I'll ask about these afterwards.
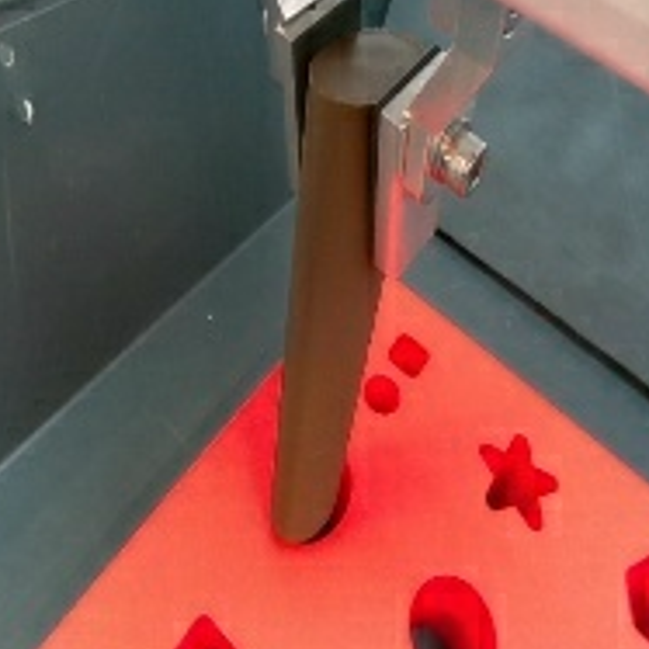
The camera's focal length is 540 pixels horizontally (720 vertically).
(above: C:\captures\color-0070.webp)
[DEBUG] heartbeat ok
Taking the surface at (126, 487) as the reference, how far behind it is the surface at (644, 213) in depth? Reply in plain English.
The surface at (644, 213) sits 6.0 cm further back.

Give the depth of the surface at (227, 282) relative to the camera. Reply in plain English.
About 35.8 cm from the camera.

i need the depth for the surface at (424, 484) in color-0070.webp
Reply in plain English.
24.4 cm, roughly.

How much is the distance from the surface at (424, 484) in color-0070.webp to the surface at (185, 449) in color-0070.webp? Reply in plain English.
Roughly 13.1 cm.

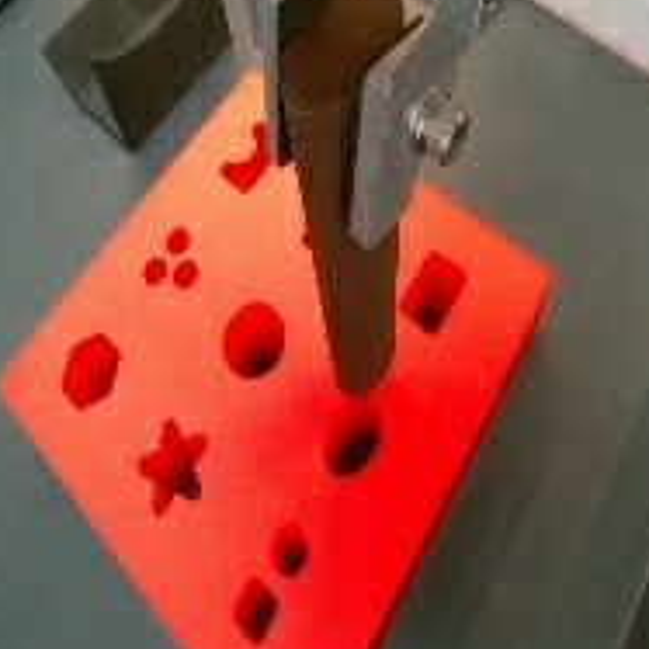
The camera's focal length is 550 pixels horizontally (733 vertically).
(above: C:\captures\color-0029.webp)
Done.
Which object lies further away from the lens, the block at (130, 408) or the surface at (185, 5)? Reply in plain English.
The surface at (185, 5) lies farther out.

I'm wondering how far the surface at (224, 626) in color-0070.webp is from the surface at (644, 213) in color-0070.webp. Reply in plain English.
Just about 31.0 cm.

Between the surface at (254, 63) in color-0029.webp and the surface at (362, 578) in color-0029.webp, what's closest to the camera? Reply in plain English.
The surface at (362, 578) in color-0029.webp, I think.

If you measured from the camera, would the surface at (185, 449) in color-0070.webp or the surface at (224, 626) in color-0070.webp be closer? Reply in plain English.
Pretty sure it's the surface at (224, 626) in color-0070.webp.

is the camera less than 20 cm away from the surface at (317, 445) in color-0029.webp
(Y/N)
N.

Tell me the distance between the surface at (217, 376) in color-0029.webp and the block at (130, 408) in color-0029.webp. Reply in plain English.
approx 4.9 cm

